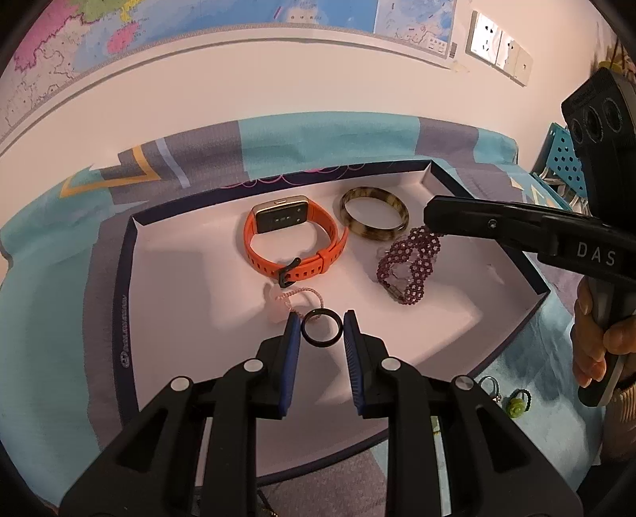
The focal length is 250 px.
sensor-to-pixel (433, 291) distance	6.5 inches.
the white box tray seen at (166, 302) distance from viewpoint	5.4 inches.
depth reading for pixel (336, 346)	5.3 inches.
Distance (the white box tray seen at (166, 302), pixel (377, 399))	5.5 inches.
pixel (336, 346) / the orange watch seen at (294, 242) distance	3.2 inches.
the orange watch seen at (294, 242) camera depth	7.1 inches.
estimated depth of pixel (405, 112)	11.7 inches.
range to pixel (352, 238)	7.4 inches.
